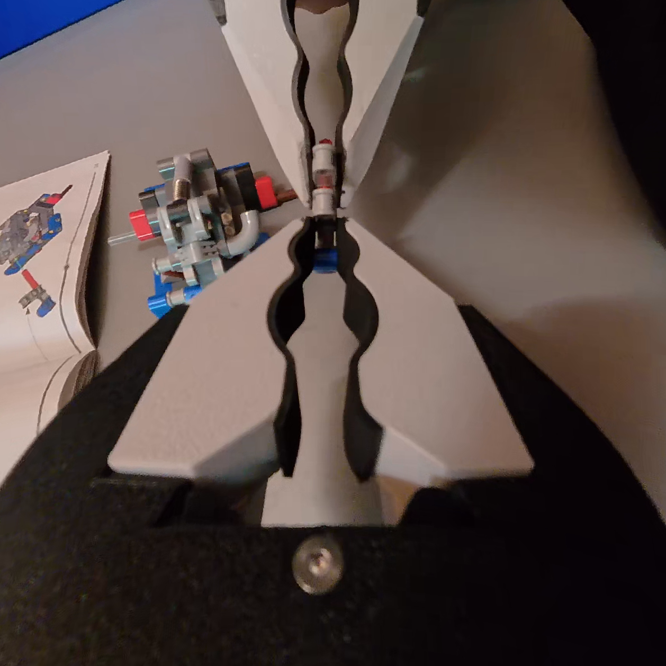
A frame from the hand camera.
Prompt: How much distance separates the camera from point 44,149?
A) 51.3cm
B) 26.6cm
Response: B

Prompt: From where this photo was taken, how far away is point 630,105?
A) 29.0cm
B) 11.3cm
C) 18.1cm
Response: C

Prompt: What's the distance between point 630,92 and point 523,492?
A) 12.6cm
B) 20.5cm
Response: B

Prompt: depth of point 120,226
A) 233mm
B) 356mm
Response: A

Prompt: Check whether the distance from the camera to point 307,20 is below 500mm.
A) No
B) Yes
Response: B

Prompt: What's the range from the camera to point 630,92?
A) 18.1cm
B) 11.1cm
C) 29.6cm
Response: A

